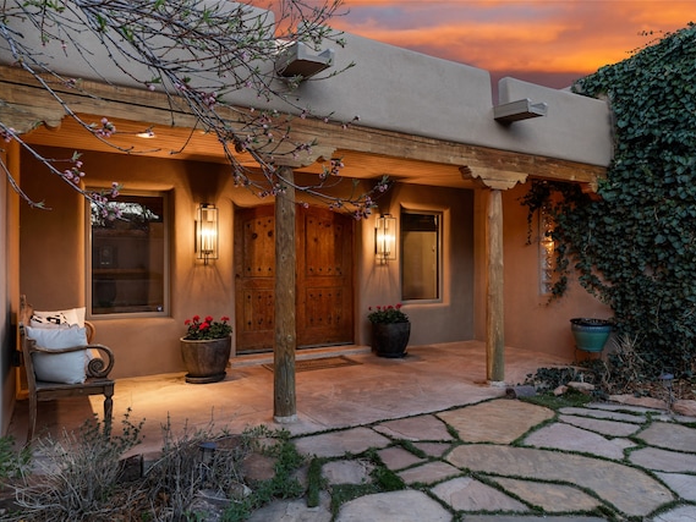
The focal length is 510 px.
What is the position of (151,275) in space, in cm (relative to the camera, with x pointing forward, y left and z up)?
(631, 242, -18)

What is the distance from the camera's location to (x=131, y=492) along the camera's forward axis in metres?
2.84

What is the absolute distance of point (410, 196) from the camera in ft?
26.4

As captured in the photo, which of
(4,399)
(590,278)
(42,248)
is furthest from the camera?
(590,278)

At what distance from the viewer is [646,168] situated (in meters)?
6.13

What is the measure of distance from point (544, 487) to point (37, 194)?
217 inches

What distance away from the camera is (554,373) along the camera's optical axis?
19.4 feet

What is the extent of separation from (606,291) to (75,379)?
609cm

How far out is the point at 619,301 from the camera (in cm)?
642

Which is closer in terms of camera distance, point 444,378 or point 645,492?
point 645,492

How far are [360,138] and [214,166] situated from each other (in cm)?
252

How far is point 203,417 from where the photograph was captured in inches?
175

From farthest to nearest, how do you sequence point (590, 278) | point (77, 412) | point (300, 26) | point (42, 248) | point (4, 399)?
point (590, 278), point (42, 248), point (77, 412), point (4, 399), point (300, 26)

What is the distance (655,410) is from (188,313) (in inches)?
204

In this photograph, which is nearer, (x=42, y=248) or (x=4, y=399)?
(x=4, y=399)

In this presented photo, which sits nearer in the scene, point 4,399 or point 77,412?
point 4,399

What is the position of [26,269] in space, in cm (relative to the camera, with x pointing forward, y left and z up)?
(542, 338, -9)

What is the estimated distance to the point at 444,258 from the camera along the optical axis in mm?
8453

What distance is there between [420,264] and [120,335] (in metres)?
4.63

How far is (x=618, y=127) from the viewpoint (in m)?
6.47

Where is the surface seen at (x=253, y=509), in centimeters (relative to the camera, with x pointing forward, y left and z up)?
(283, 52, -138)

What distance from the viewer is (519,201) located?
25.4ft

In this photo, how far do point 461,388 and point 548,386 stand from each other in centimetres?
98
